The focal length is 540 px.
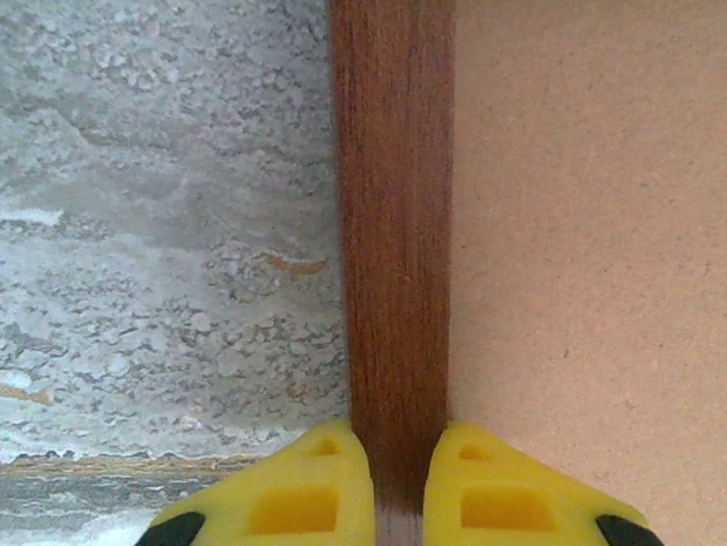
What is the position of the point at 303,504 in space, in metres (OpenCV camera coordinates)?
(-0.008, 0.030, 0.072)

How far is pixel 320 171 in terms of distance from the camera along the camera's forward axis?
8.4 cm

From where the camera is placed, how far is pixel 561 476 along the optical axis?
0.071 meters

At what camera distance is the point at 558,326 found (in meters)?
0.090

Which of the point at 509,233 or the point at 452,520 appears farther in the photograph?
the point at 509,233

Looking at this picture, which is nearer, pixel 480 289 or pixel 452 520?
pixel 452 520

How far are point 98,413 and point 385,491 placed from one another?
5.1 cm

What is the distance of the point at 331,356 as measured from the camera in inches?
3.79

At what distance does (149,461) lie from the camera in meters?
0.101

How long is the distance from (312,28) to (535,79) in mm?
33

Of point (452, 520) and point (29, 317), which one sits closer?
point (452, 520)

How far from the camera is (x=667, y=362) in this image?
0.094 m

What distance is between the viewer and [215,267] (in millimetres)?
88

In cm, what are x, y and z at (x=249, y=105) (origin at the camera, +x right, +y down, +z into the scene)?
(-1.7, -2.5, 7.9)

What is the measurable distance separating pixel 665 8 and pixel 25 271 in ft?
0.337

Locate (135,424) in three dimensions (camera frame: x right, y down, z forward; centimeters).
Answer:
(-4.0, 2.7, 9.8)

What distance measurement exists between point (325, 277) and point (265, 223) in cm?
1.3

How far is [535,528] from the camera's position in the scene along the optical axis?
0.217ft

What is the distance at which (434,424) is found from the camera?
0.278ft

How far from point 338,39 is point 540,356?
61 mm

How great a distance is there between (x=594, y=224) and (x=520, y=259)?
0.043 ft
